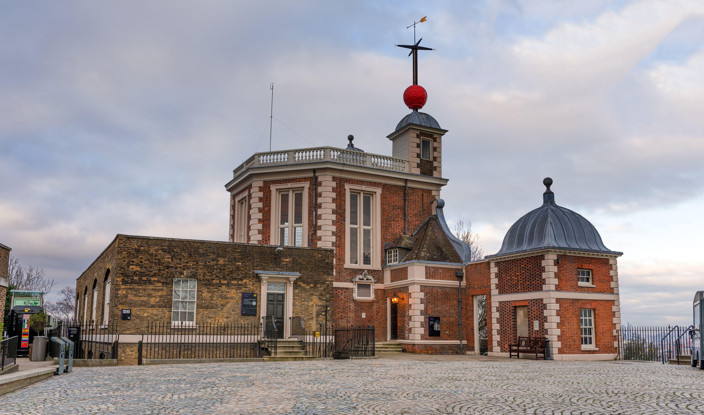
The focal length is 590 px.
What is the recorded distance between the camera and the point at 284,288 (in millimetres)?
23156

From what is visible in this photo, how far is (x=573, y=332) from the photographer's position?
21891mm

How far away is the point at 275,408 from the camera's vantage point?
9.00 meters

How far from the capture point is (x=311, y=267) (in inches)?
933

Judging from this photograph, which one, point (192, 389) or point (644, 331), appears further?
point (644, 331)

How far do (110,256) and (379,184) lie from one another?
42.0 feet

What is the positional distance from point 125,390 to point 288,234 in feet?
56.0

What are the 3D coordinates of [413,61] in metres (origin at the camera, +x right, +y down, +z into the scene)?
(3.56, -8.50, 34.47)

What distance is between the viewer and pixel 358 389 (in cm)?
1122

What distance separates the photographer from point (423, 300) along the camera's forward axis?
25.5 m

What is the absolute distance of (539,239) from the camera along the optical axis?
22750 mm

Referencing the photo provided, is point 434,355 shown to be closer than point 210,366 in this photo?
No

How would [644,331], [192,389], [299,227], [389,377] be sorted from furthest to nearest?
[299,227], [644,331], [389,377], [192,389]

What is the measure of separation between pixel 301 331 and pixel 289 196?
7.86 metres

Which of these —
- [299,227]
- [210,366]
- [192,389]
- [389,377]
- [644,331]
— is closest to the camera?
[192,389]

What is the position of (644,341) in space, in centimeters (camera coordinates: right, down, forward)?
(1153, 528, 2334)

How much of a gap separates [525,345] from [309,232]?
10754 mm

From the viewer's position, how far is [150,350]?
19797 mm

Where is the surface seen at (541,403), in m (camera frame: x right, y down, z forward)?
(3.07, 3.17, 9.59)

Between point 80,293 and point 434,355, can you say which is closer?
point 434,355

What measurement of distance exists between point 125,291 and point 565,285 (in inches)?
621

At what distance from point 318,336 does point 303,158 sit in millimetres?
9274

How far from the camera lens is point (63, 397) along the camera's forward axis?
1028 cm
